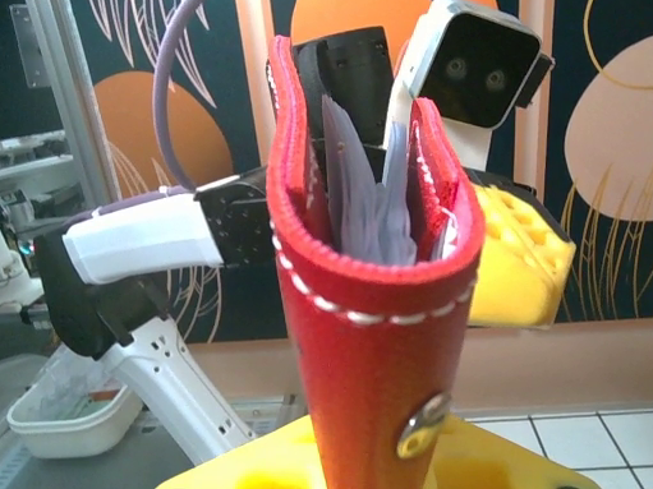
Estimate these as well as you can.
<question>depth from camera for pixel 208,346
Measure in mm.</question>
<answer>836</answer>
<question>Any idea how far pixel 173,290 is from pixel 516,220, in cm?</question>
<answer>70.0</answer>
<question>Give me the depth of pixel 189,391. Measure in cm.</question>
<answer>49.3</answer>
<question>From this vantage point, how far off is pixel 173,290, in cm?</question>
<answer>80.1</answer>
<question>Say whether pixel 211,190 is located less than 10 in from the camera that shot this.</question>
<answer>nope</answer>
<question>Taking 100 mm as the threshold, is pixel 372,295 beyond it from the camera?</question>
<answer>nope</answer>
